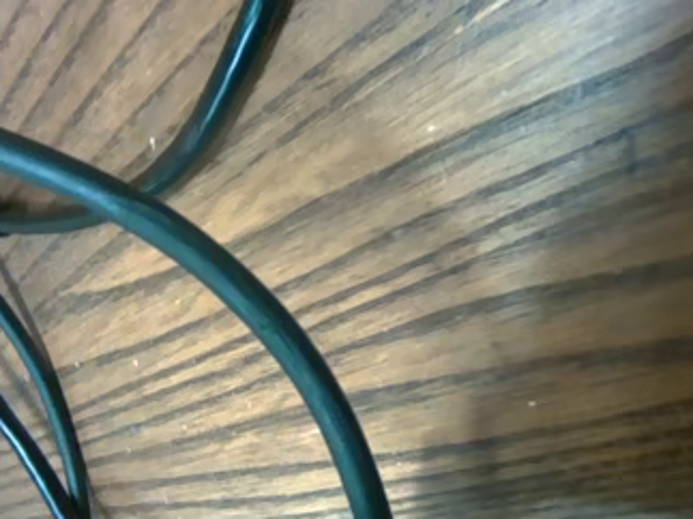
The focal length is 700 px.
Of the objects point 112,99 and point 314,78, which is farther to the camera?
point 112,99

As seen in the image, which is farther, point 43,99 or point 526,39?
point 43,99

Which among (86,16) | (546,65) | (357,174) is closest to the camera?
(546,65)

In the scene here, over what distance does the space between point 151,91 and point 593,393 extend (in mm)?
85

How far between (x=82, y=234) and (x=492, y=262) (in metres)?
0.088

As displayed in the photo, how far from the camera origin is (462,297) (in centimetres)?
9.5

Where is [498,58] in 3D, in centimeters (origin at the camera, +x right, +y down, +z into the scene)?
(1.8, -2.4, 8.3)

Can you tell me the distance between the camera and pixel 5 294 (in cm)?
16.9

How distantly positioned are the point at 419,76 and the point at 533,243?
0.026 meters

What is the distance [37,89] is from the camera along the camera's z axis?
0.453 feet

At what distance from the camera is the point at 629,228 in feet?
0.260

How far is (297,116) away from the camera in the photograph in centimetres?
10.4

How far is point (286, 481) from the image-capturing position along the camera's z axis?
12.9 cm

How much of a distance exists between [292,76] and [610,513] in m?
0.076

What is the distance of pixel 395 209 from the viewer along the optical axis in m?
0.098

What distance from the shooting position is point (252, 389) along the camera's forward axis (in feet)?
0.417

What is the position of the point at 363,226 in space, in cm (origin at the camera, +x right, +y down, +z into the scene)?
(0.3, -0.5, 10.2)

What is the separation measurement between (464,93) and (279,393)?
0.206 feet

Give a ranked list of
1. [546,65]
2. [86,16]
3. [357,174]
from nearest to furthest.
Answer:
[546,65]
[357,174]
[86,16]

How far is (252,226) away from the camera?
11.5cm

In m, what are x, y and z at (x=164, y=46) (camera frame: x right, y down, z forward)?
(-0.029, -0.034, 0.116)

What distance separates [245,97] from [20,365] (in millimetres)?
105
